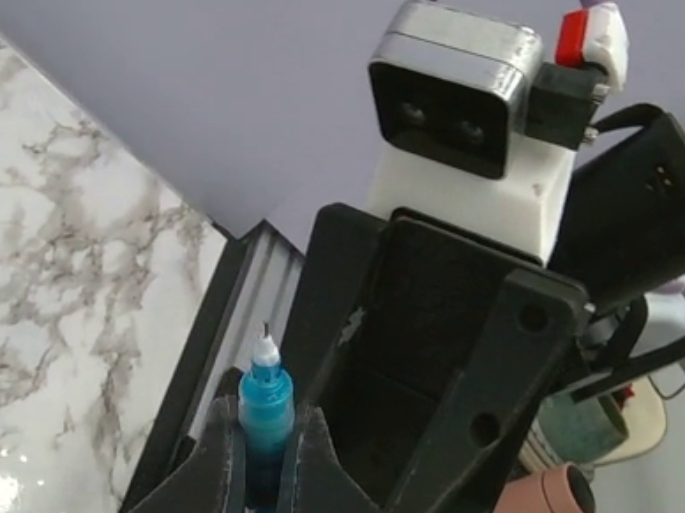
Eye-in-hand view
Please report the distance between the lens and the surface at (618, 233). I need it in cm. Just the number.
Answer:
25.2
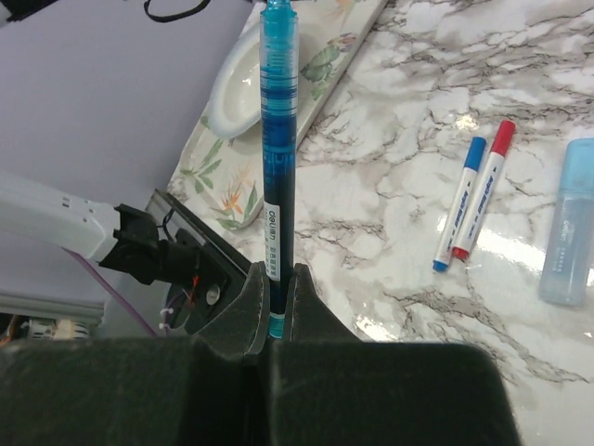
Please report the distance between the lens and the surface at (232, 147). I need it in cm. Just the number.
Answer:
61.3
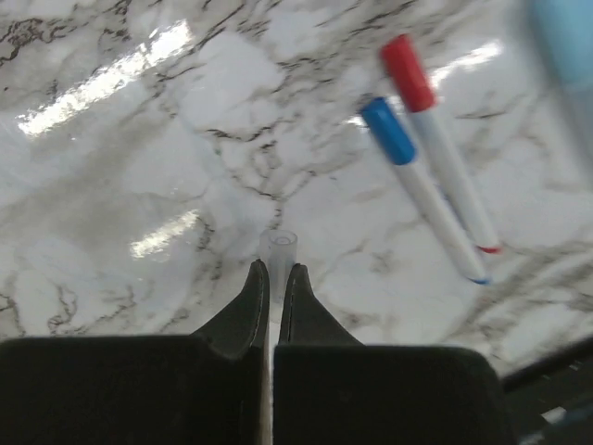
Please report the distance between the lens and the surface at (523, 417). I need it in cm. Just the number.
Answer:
28.8
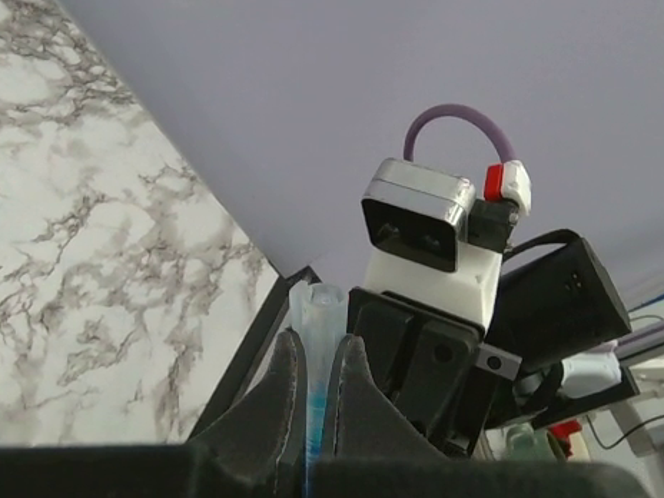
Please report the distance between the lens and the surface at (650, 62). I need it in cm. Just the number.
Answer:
61.7
